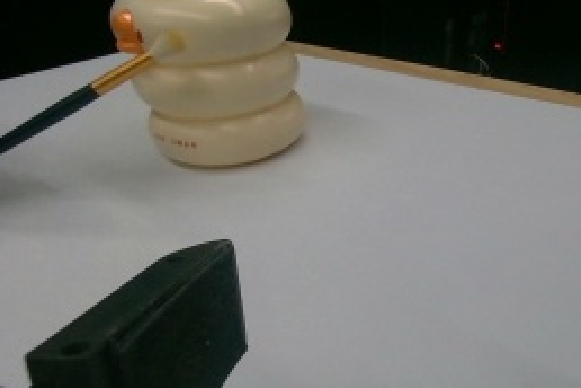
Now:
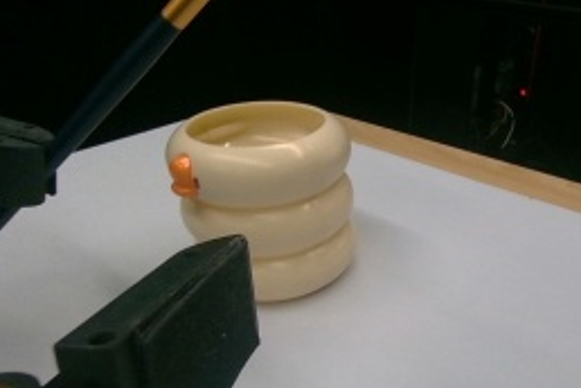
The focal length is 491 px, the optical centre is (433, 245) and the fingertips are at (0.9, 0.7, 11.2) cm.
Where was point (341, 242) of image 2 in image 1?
[289, 112]
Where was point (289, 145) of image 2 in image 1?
[227, 0]
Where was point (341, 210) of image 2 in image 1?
[286, 79]
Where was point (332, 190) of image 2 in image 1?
[274, 54]
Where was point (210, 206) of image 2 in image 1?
[156, 65]
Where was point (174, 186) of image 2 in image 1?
[119, 41]
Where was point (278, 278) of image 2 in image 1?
[226, 142]
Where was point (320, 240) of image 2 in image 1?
[267, 104]
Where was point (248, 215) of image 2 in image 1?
[192, 71]
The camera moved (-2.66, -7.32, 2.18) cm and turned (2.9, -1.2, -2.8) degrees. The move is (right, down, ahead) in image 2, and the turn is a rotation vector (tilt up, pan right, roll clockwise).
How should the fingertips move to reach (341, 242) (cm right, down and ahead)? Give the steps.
Same point in image 1: (289, 112)
Lens distortion: small
Without the rotation = (289, 112) rotated by (-2.9, 1.2, 2.8) degrees = (308, 133)
Shift in y = 133 − 242 = -109 px
Pixels from centre = 133 − 245 = -112 px
Depth = (focal length × move down − pixels from centre × move ahead) ÷ shift = (491 × (-7.32) − (-112) × 2.18) ÷ (-109) = (-3594.12 − (-244.16)) ÷ (-109) = -3349.96 ÷ (-109) = 30.7 cm
Right of the camera = (x − centre x) × depth ÷ focal length = (341 − 433) × 30.7 ÷ 491 = -5.8 cm
Down from the camera = (y − centre y) × depth ÷ focal length = (242 − 245) × 30.7 ÷ 491 = -0.2 cm
From the fingertips = (right, down, depth) − fingertips = (-5.8, -0.2, 30.7) − (0.9, 0.7, 11.2) = (-6.7, -0.9, 19.5) cm
Between the fingers? no
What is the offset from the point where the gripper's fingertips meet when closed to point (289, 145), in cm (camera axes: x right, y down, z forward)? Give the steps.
Same point in image 1: (227, 0)
Lens distortion: small
Without the rotation = (227, 0) rotated by (-2.9, 1.2, 2.8) degrees = (255, 23)
Shift in y = 23 − 145 = -122 px
Pixels from centre = 23 − 245 = -222 px
Depth = (focal length × move down − pixels from centre × move ahead) ÷ shift = (491 × (-7.32) − (-222) × 2.18) ÷ (-122) = (-3594.12 − (-483.96)) ÷ (-122) = -3110.16 ÷ (-122) = 25.5 cm
Right of the camera = (x − centre x) × depth ÷ focal length = (289 − 433) × 25.5 ÷ 491 = -7.5 cm
Down from the camera = (y − centre y) × depth ÷ focal length = (145 − 245) × 25.5 ÷ 491 = -5.2 cm
From the fingertips = (right, down, depth) − fingertips = (-7.5, -5.2, 25.5) − (0.9, 0.7, 11.2) = (-8.4, -5.9, 14.3) cm
Between the fingers? no
